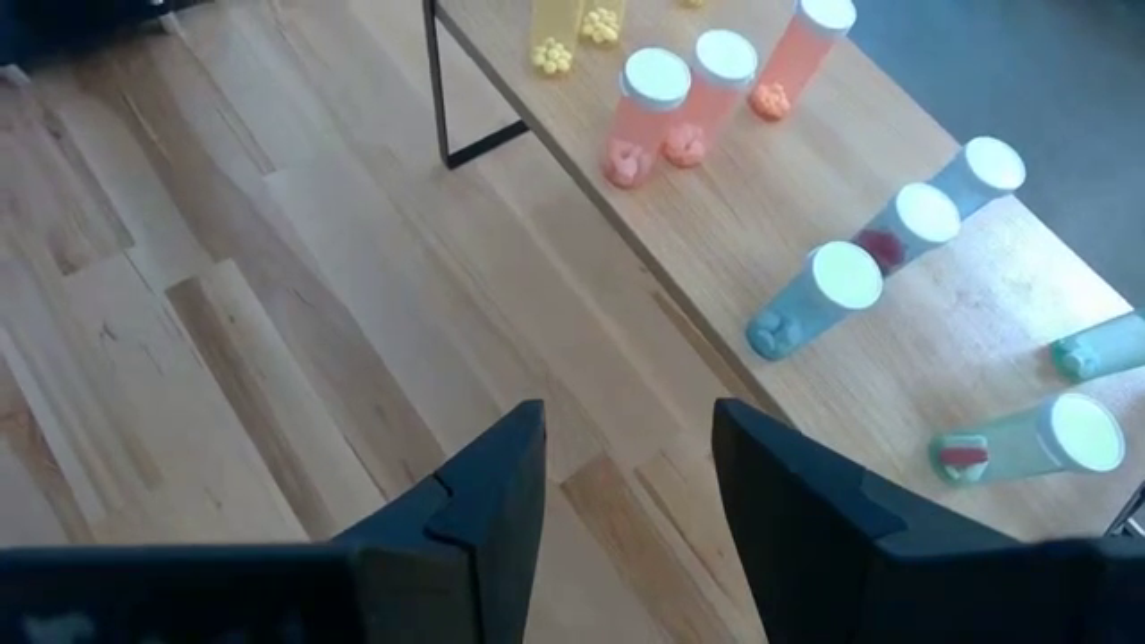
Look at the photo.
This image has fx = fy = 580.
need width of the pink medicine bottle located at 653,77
2 centimetres
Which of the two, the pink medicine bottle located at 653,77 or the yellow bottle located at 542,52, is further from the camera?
The yellow bottle
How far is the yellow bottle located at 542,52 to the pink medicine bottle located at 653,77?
9 centimetres
